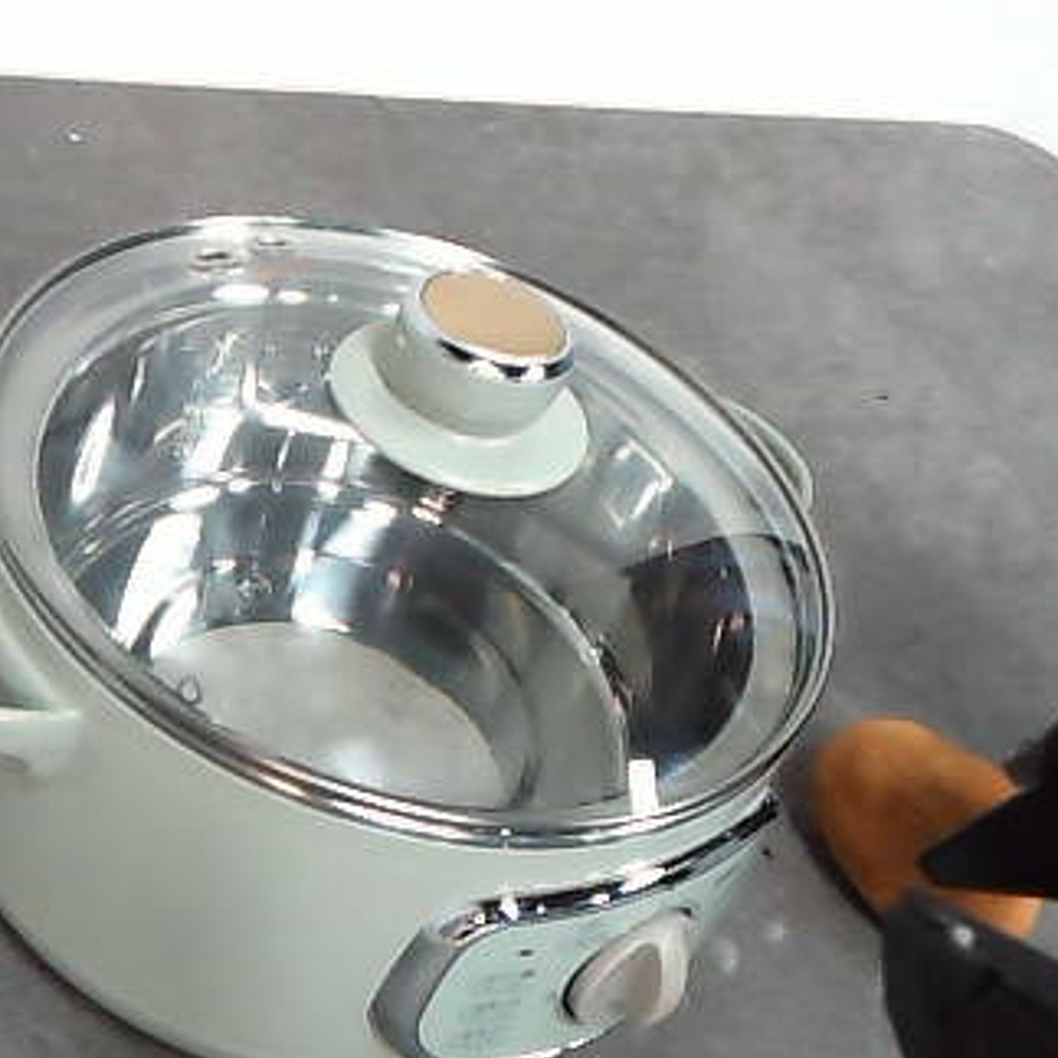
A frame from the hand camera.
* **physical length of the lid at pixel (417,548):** 23.4 centimeters
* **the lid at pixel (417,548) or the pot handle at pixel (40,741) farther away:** the lid
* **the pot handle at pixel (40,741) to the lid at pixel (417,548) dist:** 19.9 centimeters
